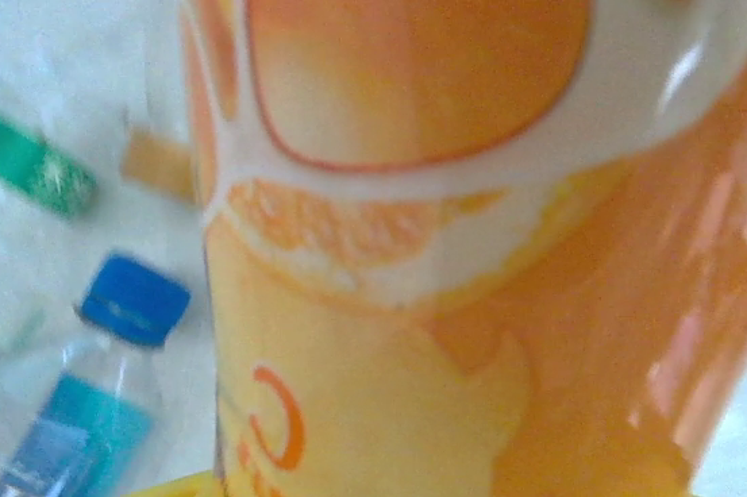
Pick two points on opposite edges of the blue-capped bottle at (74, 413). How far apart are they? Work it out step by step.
Physical size: about 6.0 cm
Opposite edges: (21, 356), (132, 475)
Size in the image = sqrt((132 - 21)^2 + (475 - 356)^2) = 163 px
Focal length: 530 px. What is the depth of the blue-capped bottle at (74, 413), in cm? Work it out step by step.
Depth = focal length * physical size / size in the image = 530 * 6.0 / 163 = 19.5 cm
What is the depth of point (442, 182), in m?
0.060
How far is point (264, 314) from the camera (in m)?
0.066
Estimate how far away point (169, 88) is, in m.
0.213
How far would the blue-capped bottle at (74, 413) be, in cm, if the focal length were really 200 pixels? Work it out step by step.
Depth = focal length * physical size / size in the image = 200 * 6.0 / 163 = 7.4 cm
